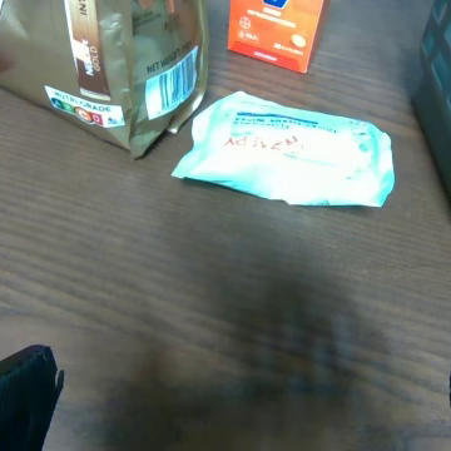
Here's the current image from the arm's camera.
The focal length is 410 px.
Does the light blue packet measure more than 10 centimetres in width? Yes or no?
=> No
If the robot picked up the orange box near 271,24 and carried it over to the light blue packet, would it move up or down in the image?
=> down
